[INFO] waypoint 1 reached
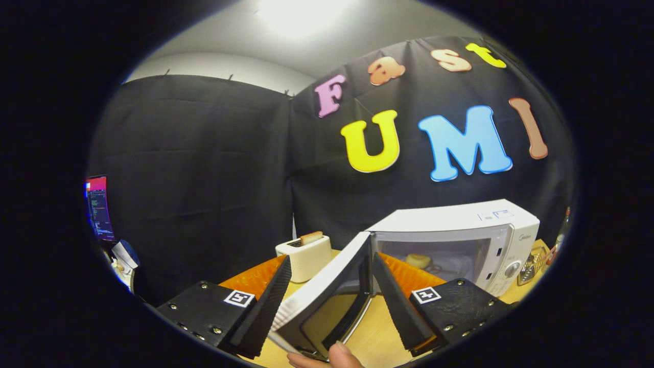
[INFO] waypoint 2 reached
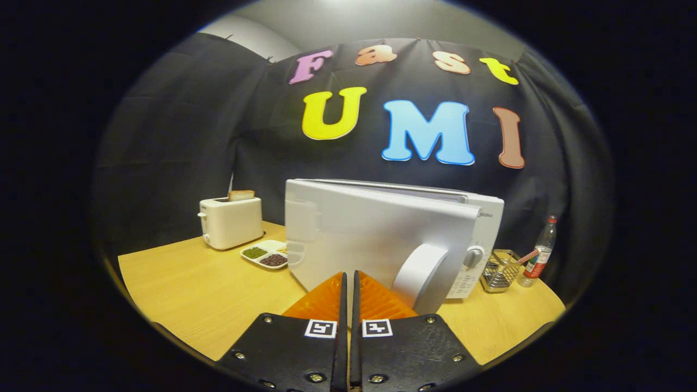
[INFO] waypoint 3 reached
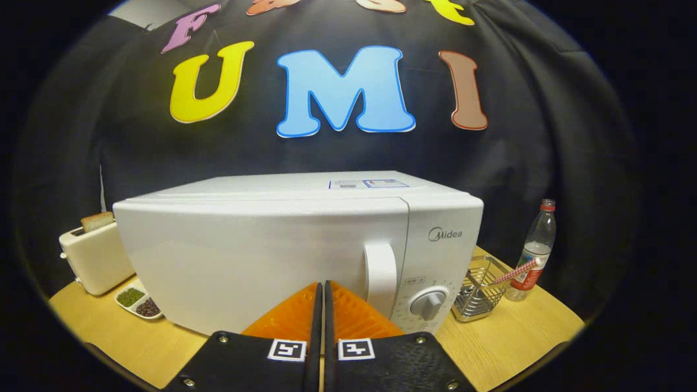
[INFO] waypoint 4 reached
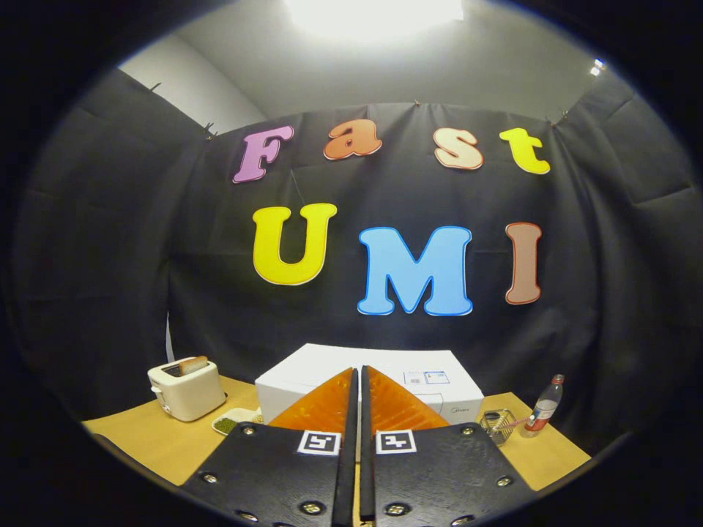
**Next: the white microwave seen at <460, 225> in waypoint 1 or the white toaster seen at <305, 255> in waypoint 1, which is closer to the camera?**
the white microwave

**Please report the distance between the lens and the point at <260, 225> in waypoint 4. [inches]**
31.2 inches

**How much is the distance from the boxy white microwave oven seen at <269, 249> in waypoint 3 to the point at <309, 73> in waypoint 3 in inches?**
20.2 inches

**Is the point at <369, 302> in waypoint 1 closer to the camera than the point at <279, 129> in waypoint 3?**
yep

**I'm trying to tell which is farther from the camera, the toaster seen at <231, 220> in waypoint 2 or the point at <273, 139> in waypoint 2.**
the point at <273, 139> in waypoint 2

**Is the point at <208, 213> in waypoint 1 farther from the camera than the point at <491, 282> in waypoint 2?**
yep

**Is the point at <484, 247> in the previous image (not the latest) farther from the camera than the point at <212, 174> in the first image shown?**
nope

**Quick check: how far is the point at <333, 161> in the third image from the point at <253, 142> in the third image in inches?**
8.4 inches

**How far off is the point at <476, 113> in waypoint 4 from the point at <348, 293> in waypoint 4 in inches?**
39.8 inches

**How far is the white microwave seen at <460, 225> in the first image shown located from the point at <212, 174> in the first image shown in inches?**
39.0 inches

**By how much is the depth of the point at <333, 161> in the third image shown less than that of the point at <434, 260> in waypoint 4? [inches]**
6.2 inches

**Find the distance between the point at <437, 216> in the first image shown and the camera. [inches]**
14.2 inches

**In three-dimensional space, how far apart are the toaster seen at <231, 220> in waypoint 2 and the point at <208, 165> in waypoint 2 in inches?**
20.4 inches

